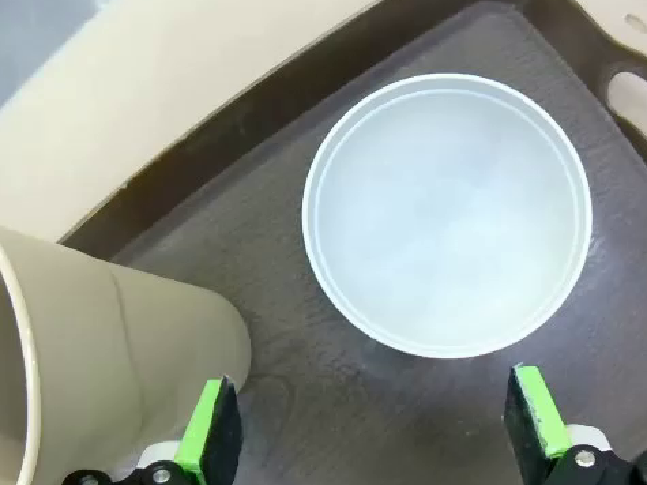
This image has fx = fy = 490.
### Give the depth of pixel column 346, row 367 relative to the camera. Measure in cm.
23.5

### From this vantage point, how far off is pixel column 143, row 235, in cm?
26.9

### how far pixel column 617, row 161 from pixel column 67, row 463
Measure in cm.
26.2

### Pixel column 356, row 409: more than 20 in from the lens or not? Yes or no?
No.

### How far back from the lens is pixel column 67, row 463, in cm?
10.1

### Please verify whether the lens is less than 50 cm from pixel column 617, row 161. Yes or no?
Yes.

